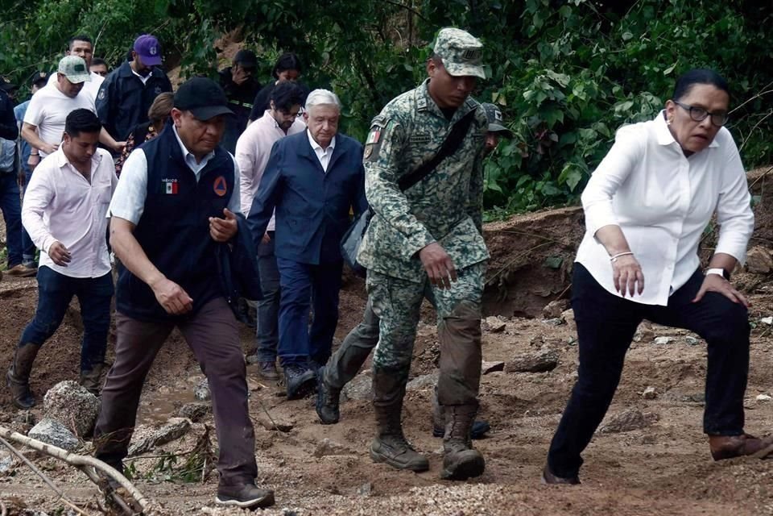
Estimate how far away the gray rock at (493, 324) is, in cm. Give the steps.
Edges: (482, 324), (506, 324)
Physical span ≈ 19.7 cm
Span in the image = 506 - 482 = 24 px
Focal length ≈ 2420 px
Distance = focal length · physical span / span in the image = 2420 · 19.7 / 24 = 1986.4 cm
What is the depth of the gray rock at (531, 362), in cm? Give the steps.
Edges: (505, 364), (558, 360)
Physical span ≈ 37.7 cm
Span in the image = √((558 - 505)² + (364 - 360)²) = 53 px
Distance = focal length · physical span / span in the image = 2420 · 37.7 / 53 = 1721.4 cm
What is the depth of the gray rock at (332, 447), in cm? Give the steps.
Edges: (313, 454), (355, 450)
Physical span ≈ 23.7 cm
Span in the image = √((355 - 313)² + (454 - 450)²) = 42 px
Distance = focal length · physical span / span in the image = 2420 · 23.7 / 42 = 1365.6 cm
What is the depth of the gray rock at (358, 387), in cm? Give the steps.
Edges: (369, 369), (369, 402)
Physical span ≈ 21.9 cm
Span in the image = 402 - 369 = 33 px
Distance = focal length · physical span / span in the image = 2420 · 21.9 / 33 = 1606.0 cm
